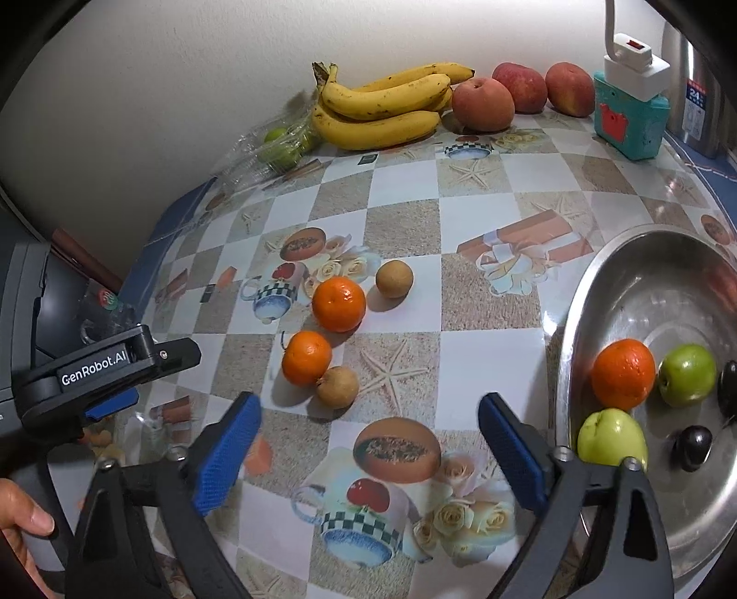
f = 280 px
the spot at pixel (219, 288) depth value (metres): 0.289
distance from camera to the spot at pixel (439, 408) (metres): 0.154
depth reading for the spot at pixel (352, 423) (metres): 0.169
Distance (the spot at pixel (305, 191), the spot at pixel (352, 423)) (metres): 0.262
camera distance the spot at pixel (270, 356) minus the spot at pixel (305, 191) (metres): -0.087
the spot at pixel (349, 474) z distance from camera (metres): 0.153
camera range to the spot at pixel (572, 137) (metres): 0.203
